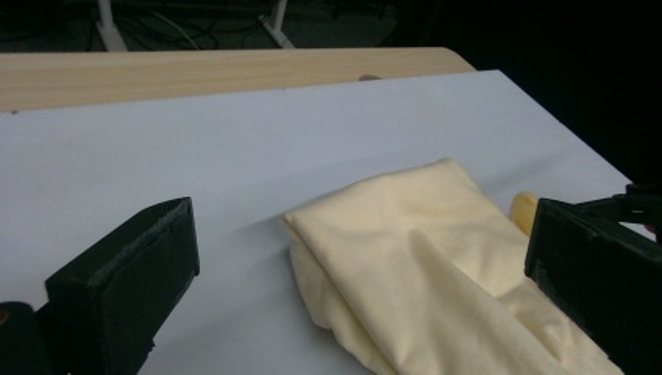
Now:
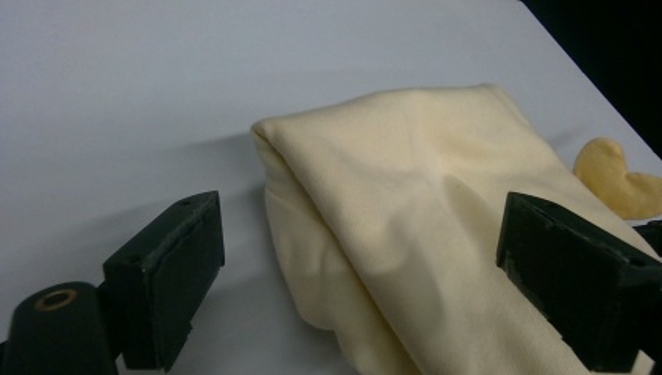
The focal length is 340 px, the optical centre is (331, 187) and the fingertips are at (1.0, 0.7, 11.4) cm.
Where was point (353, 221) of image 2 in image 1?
[336, 264]
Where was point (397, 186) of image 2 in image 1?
[367, 242]
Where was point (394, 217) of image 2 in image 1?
[364, 261]
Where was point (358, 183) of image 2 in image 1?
[340, 243]
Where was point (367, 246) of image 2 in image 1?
[345, 278]
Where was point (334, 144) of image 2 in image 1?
[326, 221]
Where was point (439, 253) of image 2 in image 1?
[397, 282]
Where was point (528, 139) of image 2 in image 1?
[473, 197]
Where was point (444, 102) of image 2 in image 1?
[405, 181]
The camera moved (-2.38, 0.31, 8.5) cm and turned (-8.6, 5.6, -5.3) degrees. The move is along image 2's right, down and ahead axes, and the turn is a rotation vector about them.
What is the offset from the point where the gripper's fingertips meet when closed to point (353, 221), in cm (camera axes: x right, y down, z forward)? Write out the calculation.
Same point in image 1: (336, 264)
Lens distortion: small
Corrected for the turn = (336, 264) rotated by (8.6, -5.6, 5.3) degrees = (298, 211)
Disparity in x = 298 - 353 = -55 px
Pixels from centre = 298 - 331 = -33 px
Depth = (focal length * move right - pixels from centre * move ahead) / disparity = (340 * (-2.38) - (-33) * 8.5) / (-55) = (-809.2 - (-280.5)) / (-55) = -528.7 / (-55) = 9.6 cm
Right of the camera = (x - centre x) * depth / focal length = (353 - 331) * 9.6 / 340 = 0.6 cm
Down from the camera = (y - centre y) * depth / focal length = (221 - 187) * 9.6 / 340 = 1.0 cm
From the fingertips = (right, down, depth) - fingertips = (0.6, 1.0, 9.6) - (1.0, 0.7, 11.4) = (-0.4, 0.3, -1.8) cm
Would the fingertips close on that exact spot? yes
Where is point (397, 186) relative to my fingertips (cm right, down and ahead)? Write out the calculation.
Same point in image 1: (367, 242)
Lens distortion: small
Corrected for the turn = (367, 242) rotated by (8.6, -5.6, 5.3) degrees = (331, 192)
Disparity in x = 331 - 397 = -66 px
Pixels from centre = 331 - 331 = 0 px
Depth = (focal length * move right - pixels from centre * move ahead) / disparity = (340 * (-2.38) - 0 * 8.5) / (-66) = (-809.2 - 0) / (-66) = -809.2 / (-66) = 12.3 cm
Right of the camera = (x - centre x) * depth / focal length = (397 - 331) * 12.3 / 340 = 2.4 cm
Down from the camera = (y - centre y) * depth / focal length = (186 - 187) * 12.3 / 340 = 0.0 cm
From the fingertips = (right, down, depth) - fingertips = (2.4, 0.0, 12.3) - (1.0, 0.7, 11.4) = (1.4, -0.7, 0.9) cm
Would the fingertips close on that exact spot? maybe
